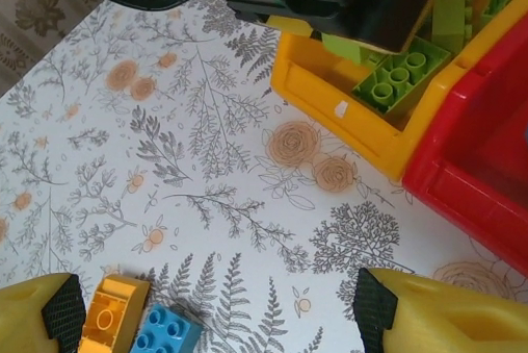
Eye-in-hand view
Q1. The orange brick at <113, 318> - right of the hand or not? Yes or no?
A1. No

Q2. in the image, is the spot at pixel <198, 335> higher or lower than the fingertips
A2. The spot at pixel <198, 335> is lower in the image.

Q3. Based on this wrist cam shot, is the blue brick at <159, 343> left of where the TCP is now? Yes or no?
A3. Yes

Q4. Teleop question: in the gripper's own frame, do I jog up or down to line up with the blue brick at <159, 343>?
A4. Go down.

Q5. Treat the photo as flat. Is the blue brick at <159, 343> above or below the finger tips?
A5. The blue brick at <159, 343> appears below the finger tips in the photo.

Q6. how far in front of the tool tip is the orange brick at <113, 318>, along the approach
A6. 0.128 m in the pointing direction.

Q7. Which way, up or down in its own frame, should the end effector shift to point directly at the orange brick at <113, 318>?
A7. It's down in the gripper's frame.

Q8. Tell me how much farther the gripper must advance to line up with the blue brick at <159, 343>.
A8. About 0.109 m.

